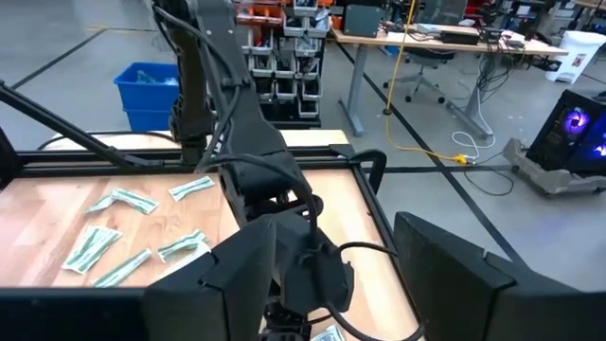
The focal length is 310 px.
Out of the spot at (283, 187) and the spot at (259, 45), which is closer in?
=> spot at (283, 187)
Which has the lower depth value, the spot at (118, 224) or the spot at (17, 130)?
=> spot at (118, 224)
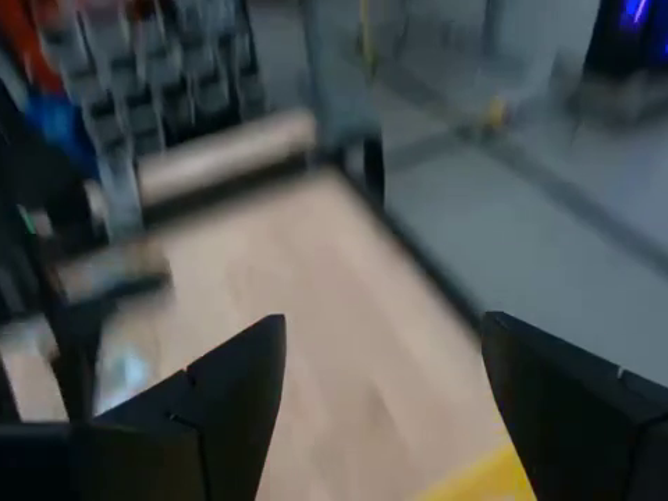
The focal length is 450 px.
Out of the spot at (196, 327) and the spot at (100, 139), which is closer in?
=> spot at (196, 327)
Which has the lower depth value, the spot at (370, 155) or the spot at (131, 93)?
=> spot at (370, 155)
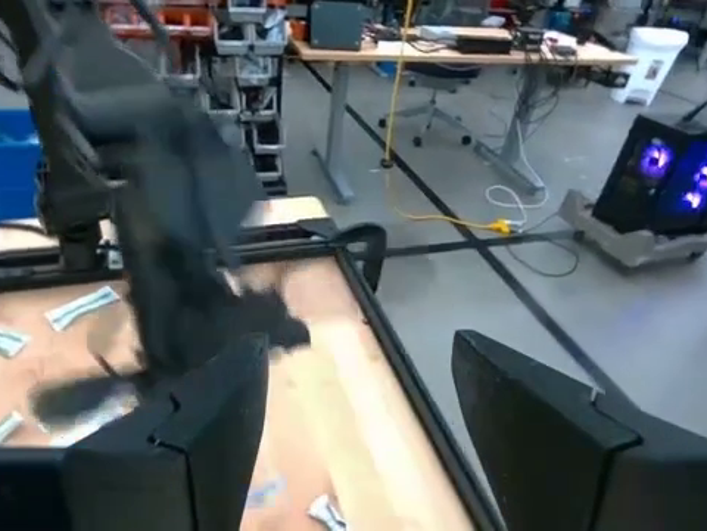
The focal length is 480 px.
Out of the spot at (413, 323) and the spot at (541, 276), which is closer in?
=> spot at (413, 323)
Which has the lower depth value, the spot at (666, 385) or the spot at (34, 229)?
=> spot at (34, 229)
